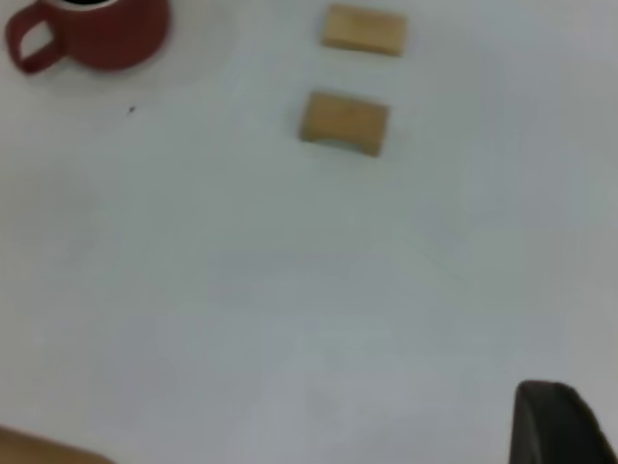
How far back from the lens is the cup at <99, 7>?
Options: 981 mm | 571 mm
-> 571 mm
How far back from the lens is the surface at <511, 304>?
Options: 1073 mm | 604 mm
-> 604 mm
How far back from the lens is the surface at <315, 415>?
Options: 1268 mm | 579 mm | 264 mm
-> 579 mm
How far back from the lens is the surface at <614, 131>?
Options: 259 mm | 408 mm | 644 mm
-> 644 mm
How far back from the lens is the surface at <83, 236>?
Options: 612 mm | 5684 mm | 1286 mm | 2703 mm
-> 612 mm
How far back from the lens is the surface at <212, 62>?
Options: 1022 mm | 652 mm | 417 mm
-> 652 mm
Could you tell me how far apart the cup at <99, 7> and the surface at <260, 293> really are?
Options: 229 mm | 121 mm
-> 229 mm
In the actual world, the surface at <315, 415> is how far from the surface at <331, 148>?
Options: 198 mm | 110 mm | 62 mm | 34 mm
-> 198 mm
